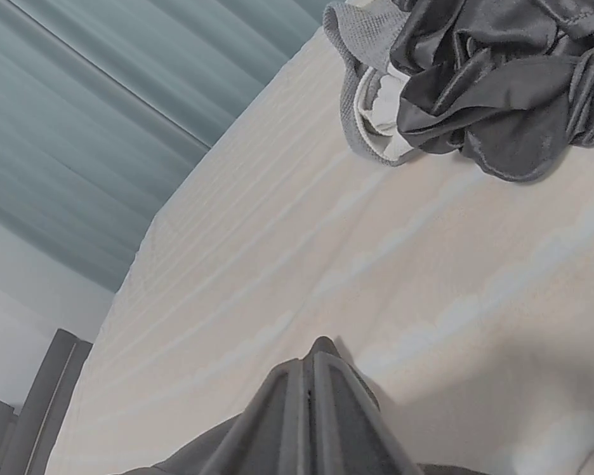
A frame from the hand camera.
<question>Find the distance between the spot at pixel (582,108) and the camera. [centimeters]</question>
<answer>13 cm from the camera.</answer>
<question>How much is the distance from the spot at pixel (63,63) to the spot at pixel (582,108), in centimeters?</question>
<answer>It comes to 188 cm.</answer>
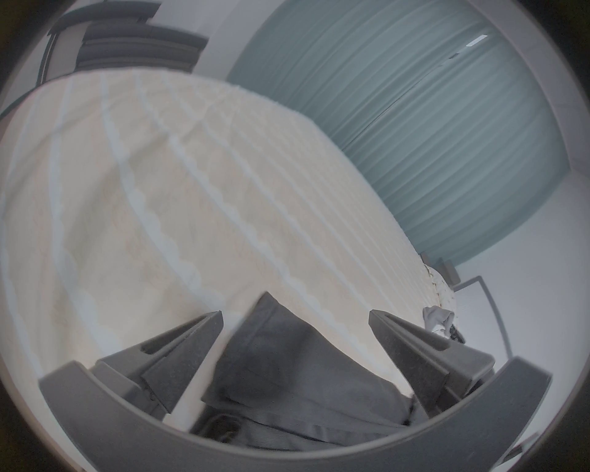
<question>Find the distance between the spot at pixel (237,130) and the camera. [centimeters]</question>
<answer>28 cm from the camera.</answer>
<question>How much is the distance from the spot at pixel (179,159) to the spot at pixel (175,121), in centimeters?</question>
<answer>It comes to 10 cm.</answer>
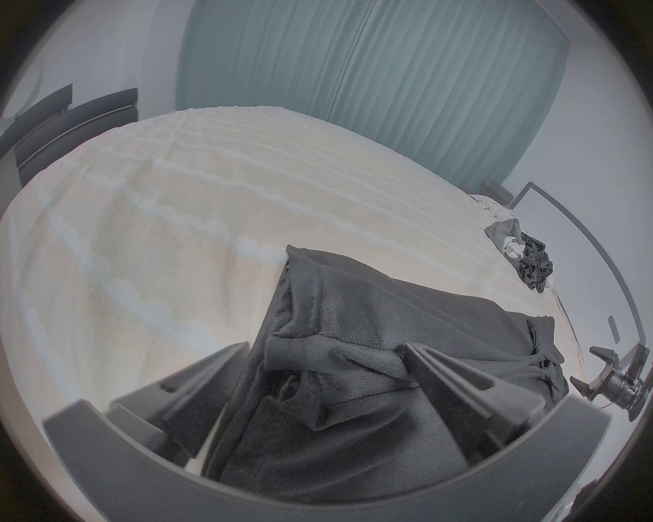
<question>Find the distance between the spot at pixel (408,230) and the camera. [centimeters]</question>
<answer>25 cm from the camera.</answer>
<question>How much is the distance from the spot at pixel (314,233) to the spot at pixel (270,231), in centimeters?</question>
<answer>It comes to 4 cm.</answer>
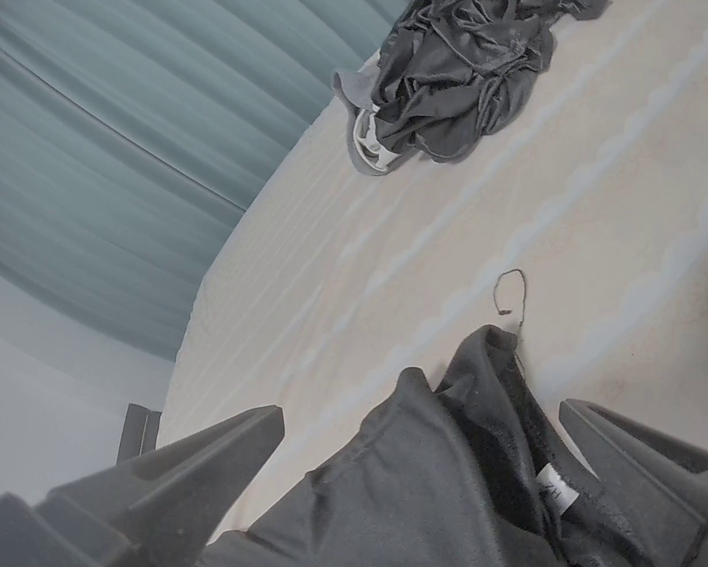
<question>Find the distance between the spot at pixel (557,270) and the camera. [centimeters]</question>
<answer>14 cm from the camera.</answer>
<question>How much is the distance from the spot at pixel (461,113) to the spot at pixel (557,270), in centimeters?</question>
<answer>It comes to 18 cm.</answer>
